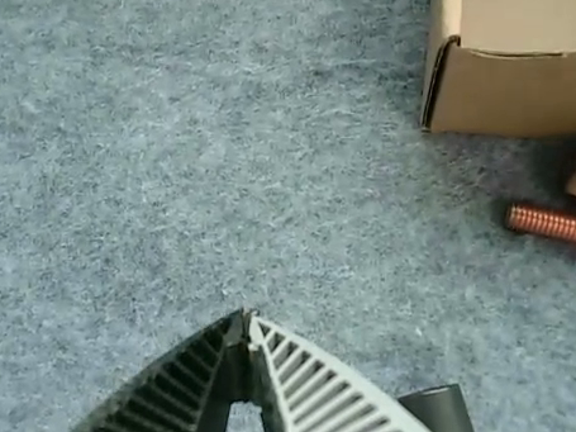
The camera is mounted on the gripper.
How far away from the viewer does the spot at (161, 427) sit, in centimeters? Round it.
9 centimeters.
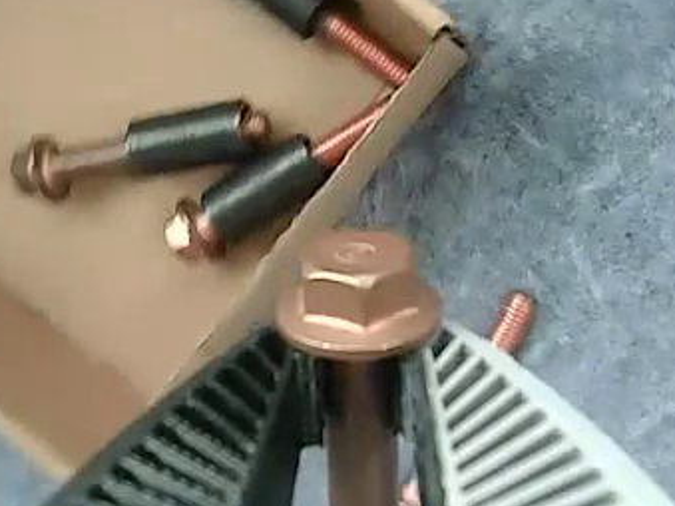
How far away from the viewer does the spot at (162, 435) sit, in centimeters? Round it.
10 centimeters.
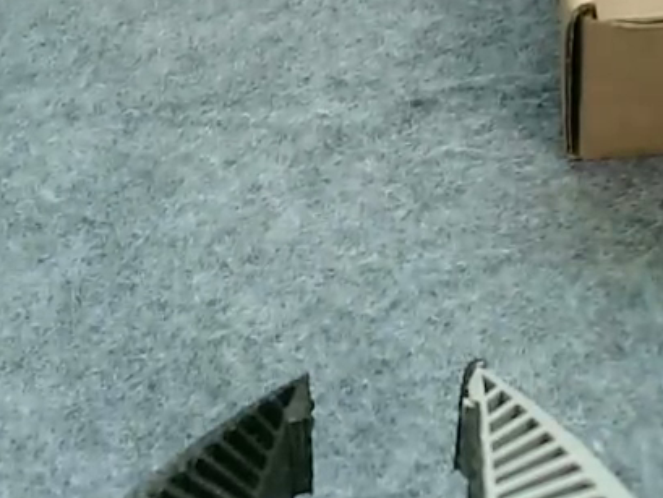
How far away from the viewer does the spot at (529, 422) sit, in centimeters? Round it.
11 centimeters.
